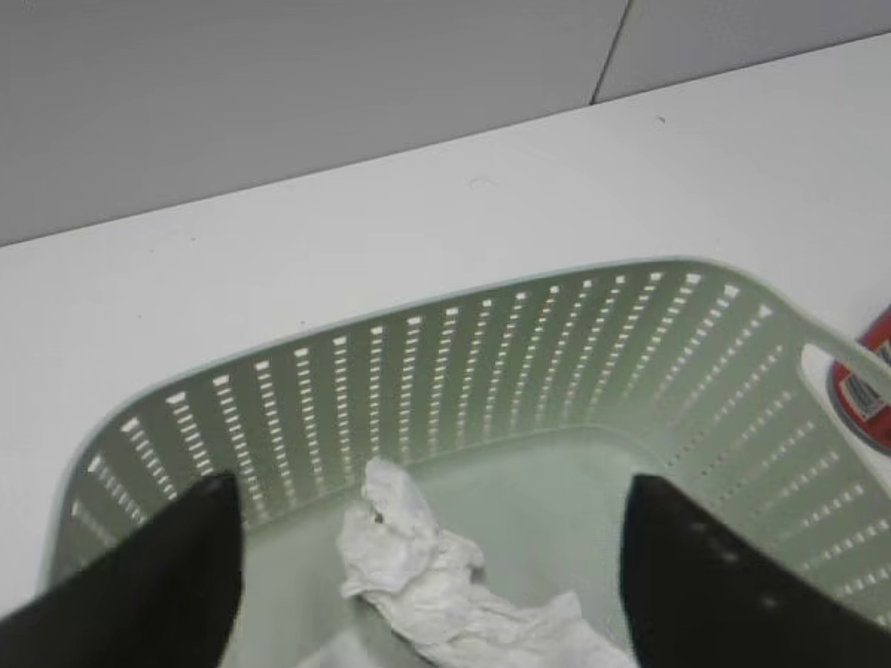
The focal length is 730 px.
The white waste paper wad seen at (417, 583) closer than 7 centimeters to the fingertips? Answer yes or no. -> no
What is the projected distance from the fingertips to the basket seen at (525, 394) along the approach direction? Give it in centimetres. Number only. -> 18.4
For alignment with the basket seen at (525, 394), would you move the gripper left or right? -> right
